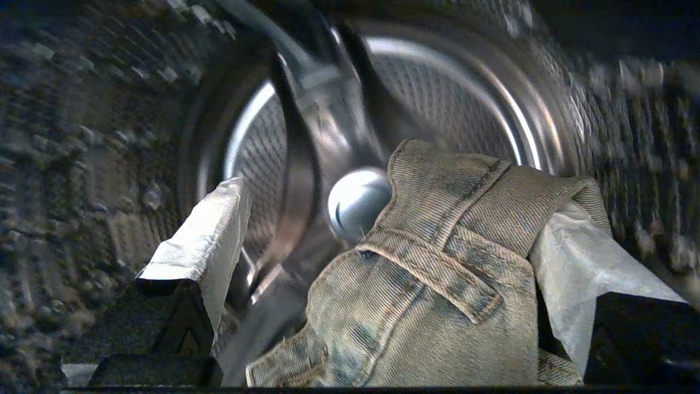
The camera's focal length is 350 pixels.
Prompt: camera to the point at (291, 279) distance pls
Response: 0.600 meters

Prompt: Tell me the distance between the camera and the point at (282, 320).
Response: 0.550 meters

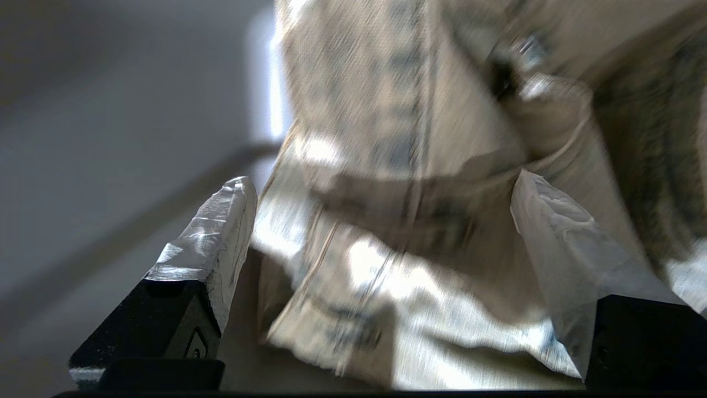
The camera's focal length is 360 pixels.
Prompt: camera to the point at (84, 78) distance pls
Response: 0.267 meters

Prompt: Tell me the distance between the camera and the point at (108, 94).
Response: 0.266 meters

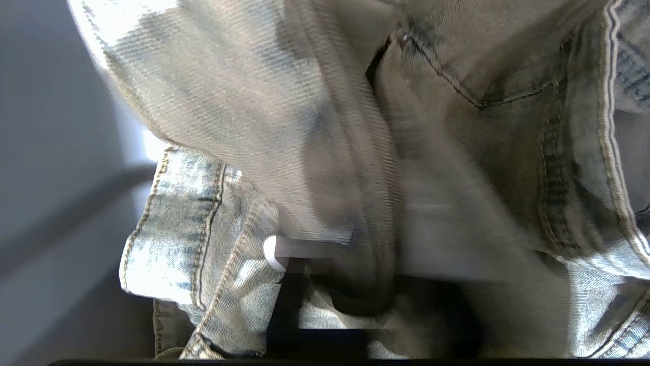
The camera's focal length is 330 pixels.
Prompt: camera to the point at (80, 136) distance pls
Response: 0.198 meters

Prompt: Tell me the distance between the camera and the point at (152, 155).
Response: 0.207 meters

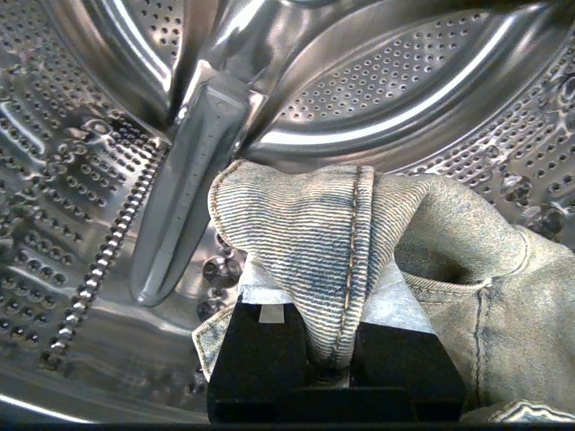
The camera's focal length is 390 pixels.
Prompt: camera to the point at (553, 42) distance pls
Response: 0.405 meters

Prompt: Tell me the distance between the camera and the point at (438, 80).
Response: 0.487 meters

